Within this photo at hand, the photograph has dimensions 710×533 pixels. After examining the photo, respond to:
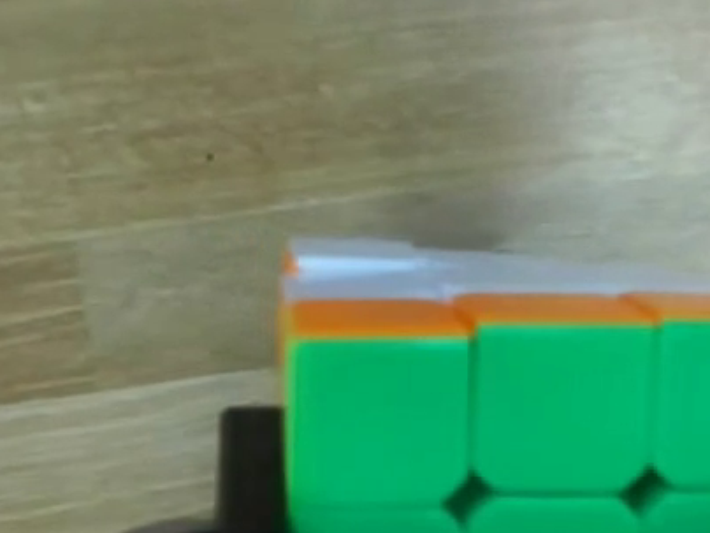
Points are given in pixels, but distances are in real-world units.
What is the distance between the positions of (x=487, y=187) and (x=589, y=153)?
0.019 m

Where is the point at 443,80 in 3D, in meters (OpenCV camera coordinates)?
(0.015, -0.032, 0.222)

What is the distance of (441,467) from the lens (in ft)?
0.437

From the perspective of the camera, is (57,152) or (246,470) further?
(57,152)

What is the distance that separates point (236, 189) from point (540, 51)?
0.186 feet

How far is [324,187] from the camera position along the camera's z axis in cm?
22.3

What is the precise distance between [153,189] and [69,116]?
1.8 centimetres

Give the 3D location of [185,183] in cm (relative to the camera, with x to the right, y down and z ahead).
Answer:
(-2.9, -1.4, 22.0)

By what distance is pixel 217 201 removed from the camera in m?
0.221

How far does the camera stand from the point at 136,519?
22.7 cm

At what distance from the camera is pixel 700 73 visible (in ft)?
0.747

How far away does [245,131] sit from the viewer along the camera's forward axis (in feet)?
0.720

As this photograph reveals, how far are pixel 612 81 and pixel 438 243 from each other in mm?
40

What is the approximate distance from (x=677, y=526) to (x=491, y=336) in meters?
0.029

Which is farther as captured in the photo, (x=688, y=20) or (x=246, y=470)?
(x=688, y=20)

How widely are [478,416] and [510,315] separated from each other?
0.011m

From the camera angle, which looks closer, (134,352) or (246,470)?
(246,470)

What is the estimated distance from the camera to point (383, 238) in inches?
8.87

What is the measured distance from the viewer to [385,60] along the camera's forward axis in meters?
0.220

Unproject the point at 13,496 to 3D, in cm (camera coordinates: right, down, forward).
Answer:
(-6.1, 4.1, 22.3)

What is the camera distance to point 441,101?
0.223 m
